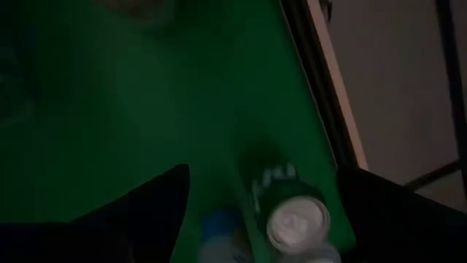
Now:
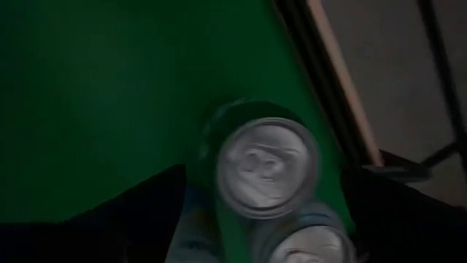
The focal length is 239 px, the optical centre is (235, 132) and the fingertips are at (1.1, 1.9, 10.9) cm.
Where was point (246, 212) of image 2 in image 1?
[278, 246]
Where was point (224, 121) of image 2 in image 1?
[272, 192]
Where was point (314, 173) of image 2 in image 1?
[325, 228]
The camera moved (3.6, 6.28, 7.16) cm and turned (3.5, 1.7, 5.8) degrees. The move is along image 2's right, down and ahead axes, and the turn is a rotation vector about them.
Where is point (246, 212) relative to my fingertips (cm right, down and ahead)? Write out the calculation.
Same point in image 1: (278, 246)
Lens distortion: small
With the camera's turn undone = (278, 246) rotated by (-3.5, -1.7, -5.8) degrees = (284, 259)
Parallax in y = 259 − 212 = 47 px
Pixels from centre = 259 − 132 = 127 px
Depth = (focal length × move down − pixels from centre × move ahead) / parallax = (239 × 6.28 − 127 × 7.16) / 47 = (1500.92 − 909.32) / 47 = 591.6 / 47 = 12.6 cm
Right of the camera = (x − centre x) × depth / focal length = (246 − 235) × 12.6 / 239 = 0.6 cm
Down from the camera = (y − centre y) × depth / focal length = (212 − 132) × 12.6 / 239 = 4.2 cm
Offset = (right, down, depth) − fingertips = (0.6, 4.2, 12.6) − (1.1, 1.9, 10.9) = (-0.5, 2.3, 1.7) cm
Between the fingers? no
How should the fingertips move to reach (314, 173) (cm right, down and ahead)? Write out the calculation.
Same point in image 1: (325, 228)
Lens distortion: small
With the camera's turn undone = (325, 228) rotated by (-3.5, -1.7, -5.8) degrees = (329, 235)
Parallax in y = 235 − 173 = 62 px
Pixels from centre = 235 − 132 = 103 px
Depth = (focal length × move down − pixels from centre × move ahead) / parallax = (239 × 6.28 − 103 × 7.16) / 62 = (1500.92 − 737.48) / 62 = 763.44 / 62 = 12.3 cm
Right of the camera = (x − centre x) × depth / focal length = (314 − 235) × 12.3 / 239 = 4.1 cm
Down from the camera = (y − centre y) × depth / focal length = (173 − 132) × 12.3 / 239 = 2.1 cm
Offset = (right, down, depth) − fingertips = (4.1, 2.1, 12.3) − (1.1, 1.9, 10.9) = (3.0, 0.2, 1.4) cm
Between the fingers? maybe
